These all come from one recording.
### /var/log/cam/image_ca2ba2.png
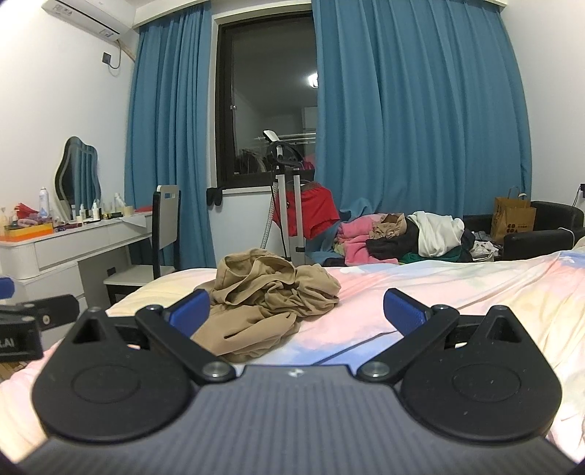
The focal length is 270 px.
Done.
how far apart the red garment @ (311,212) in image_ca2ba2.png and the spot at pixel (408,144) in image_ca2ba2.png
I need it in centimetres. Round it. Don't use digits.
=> Eighty centimetres.
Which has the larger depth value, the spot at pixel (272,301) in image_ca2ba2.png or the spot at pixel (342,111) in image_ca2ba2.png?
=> The spot at pixel (342,111) in image_ca2ba2.png.
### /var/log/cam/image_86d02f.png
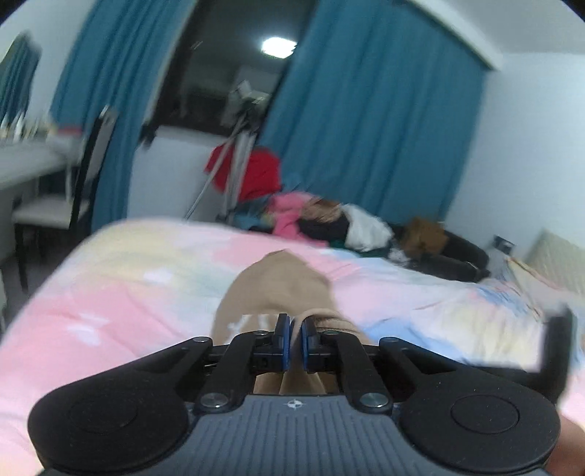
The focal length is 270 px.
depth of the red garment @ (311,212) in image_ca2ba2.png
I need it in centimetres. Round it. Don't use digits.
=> One hundred thirty-nine centimetres.
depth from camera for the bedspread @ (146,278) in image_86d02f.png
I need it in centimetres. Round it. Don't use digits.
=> Thirty-nine centimetres.
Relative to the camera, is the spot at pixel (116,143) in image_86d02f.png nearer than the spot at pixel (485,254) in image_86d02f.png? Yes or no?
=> Yes.
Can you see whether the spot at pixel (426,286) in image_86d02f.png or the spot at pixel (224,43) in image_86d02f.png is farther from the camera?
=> The spot at pixel (224,43) in image_86d02f.png.
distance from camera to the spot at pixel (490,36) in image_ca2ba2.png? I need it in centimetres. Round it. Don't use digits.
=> One hundred twenty-eight centimetres.
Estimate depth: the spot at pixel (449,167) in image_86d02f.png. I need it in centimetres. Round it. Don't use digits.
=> One hundred ninety centimetres.
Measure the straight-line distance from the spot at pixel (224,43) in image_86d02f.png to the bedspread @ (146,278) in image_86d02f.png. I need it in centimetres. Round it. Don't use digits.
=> One hundred eighty-one centimetres.
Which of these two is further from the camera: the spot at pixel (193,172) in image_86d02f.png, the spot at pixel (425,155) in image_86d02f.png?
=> The spot at pixel (425,155) in image_86d02f.png.
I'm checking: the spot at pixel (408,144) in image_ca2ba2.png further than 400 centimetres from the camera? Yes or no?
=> No.
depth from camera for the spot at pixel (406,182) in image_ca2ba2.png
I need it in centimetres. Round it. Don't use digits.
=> One hundred sixty-two centimetres.
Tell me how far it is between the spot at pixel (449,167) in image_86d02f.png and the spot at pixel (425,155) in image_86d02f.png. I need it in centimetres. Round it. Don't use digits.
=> Thirty centimetres.
